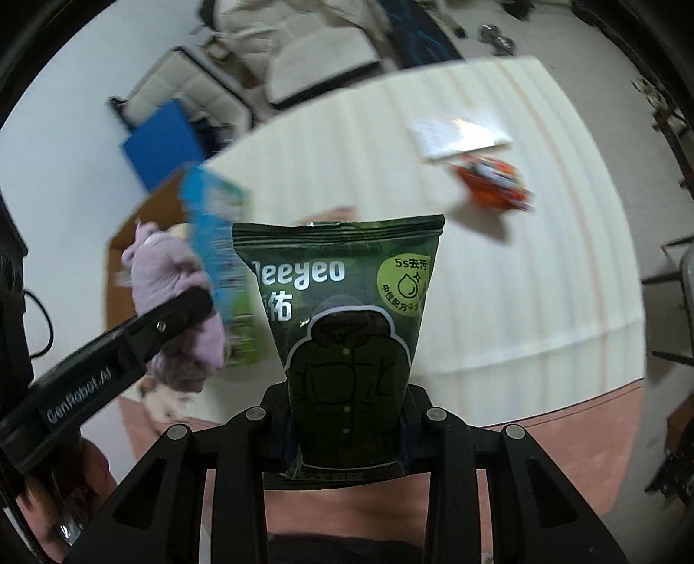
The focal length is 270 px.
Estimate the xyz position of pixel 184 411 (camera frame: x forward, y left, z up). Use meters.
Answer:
(0.397, 0.301, -0.220)

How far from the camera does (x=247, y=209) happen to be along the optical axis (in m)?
0.34

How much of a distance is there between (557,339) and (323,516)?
0.37m

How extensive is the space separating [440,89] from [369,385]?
0.34 m

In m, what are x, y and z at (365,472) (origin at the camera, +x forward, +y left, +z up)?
(0.080, -0.007, -0.064)

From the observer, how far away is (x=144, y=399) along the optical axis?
1.552 ft

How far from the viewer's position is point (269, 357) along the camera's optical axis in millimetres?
317

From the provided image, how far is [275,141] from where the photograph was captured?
329 millimetres

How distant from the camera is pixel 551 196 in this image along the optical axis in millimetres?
197

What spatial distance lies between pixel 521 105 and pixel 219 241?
1.297 ft

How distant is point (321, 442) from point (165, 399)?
20.99 inches

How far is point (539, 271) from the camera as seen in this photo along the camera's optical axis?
204 mm

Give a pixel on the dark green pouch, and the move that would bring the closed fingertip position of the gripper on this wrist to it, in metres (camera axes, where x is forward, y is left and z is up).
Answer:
(347, 329), offset (-0.060, 0.001, 0.027)

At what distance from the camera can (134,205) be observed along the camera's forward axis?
72.5 cm

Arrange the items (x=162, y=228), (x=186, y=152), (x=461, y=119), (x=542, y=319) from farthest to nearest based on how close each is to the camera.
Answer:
(x=186, y=152)
(x=162, y=228)
(x=461, y=119)
(x=542, y=319)

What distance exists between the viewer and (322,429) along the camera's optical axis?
76mm

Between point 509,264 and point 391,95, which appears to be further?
point 391,95

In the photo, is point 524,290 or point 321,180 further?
point 321,180
